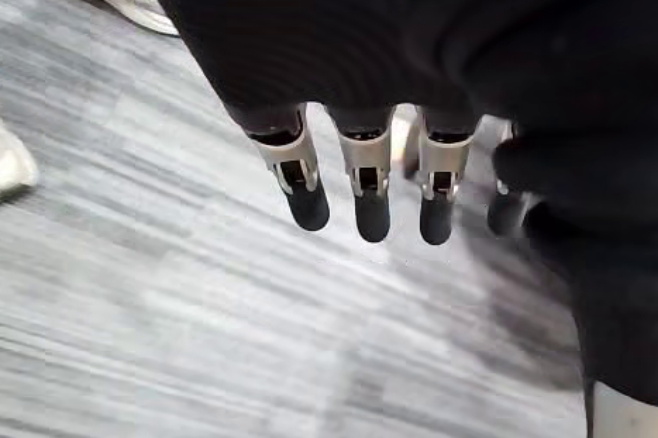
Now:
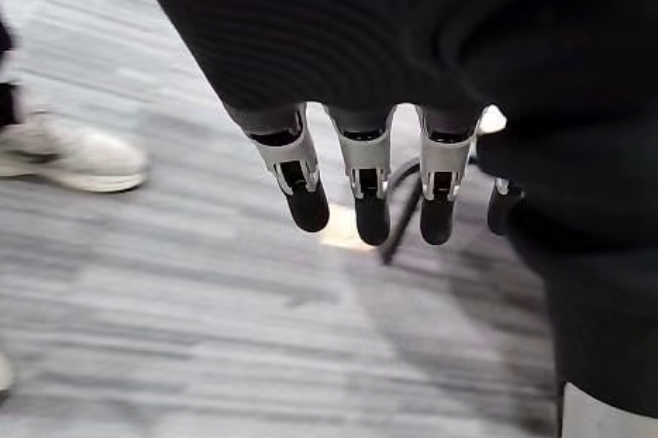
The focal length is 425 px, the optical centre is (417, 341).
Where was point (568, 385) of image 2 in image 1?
on the gripper
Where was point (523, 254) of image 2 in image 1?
on the gripper
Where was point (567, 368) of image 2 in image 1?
on the gripper
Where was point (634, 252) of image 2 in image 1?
on the gripper
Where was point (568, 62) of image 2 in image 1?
on the gripper
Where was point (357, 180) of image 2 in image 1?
on the gripper
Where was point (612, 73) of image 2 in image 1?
on the gripper
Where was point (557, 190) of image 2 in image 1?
on the gripper
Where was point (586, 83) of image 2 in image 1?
on the gripper
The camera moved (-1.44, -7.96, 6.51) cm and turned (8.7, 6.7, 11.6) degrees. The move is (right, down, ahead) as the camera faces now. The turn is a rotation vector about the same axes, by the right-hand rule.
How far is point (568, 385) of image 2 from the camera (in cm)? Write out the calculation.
Same point in image 1: it moves with the camera, so can't triangulate
Depth by eye ≈ 8.0 cm
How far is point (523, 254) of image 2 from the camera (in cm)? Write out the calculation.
Same point in image 1: it moves with the camera, so can't triangulate
Depth by eye ≈ 7.0 cm
